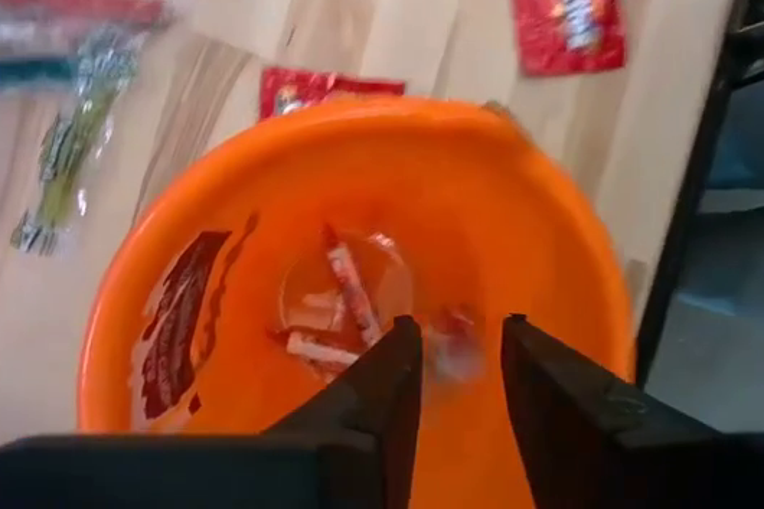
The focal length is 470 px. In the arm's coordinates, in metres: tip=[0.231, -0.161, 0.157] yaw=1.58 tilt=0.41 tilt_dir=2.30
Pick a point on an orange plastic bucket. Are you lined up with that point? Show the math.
Orange plastic bucket: pixel (523, 251)
Spot straight below the gripper: (356, 269)
Gap right in the image: about 0.051 m
Gap up in the image: about 0.015 m
Image right, in the arm's axes = (cos(yaw), sin(yaw)) = (cos(1.58), sin(1.58)) = (-0.009, 1.000)
Image up, in the arm's axes = (-sin(yaw), cos(yaw)) = (-1.000, -0.009)
Move = gap right * image right + gap up * image up = 0.051 * (-0.009, 1.000) + 0.015 * (-1.000, -0.009) = (-0.015, 0.051) m
Goal = tip + move = (0.231, -0.161) + (-0.015, 0.051) = (0.216, -0.110) m
Distance to move = sqrt((-0.015)^2 + 0.051^2) = 0.053 m
Lined up (within 0.02 m)? 0.053 >= 0.02, so no
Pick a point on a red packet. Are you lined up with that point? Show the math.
Red packet: pixel (568, 20)
Spot straight below the gripper: (356, 269)
Gap right in the image: about 0.133 m
Gap up in the image: about 0.147 m
Image right, in the arm's axes = (cos(yaw), sin(yaw)) = (cos(1.58), sin(1.58)) = (-0.009, 1.000)
Image up, in the arm's axes = (-sin(yaw), cos(yaw)) = (-1.000, -0.009)
Move = gap right * image right + gap up * image up = 0.133 * (-0.009, 1.000) + 0.147 * (-1.000, -0.009) = (-0.148, 0.132) m
Goal = tip + move = (0.231, -0.161) + (-0.148, 0.132) = (0.083, -0.029) m
Distance to move = sqrt((-0.148)^2 + 0.132^2) = 0.198 m
Lined up (within 0.02 m)? 0.198 >= 0.02, so no
